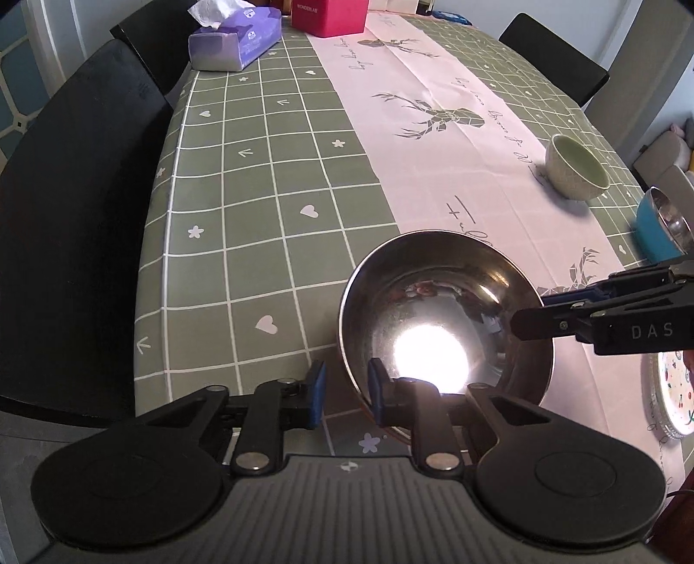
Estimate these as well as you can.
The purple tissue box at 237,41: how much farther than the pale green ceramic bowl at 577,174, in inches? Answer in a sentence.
It's 2.4 inches deeper.
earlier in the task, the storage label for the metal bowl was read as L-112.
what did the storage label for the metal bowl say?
the label said L-112.
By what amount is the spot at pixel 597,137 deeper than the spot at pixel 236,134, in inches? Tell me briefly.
by 6.1 inches
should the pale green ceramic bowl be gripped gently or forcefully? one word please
gently
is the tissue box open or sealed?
it's open, with a tissue sticking out of the top.
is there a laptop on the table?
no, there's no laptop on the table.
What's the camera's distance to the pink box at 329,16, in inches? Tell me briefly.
Approximately 17.9 inches.
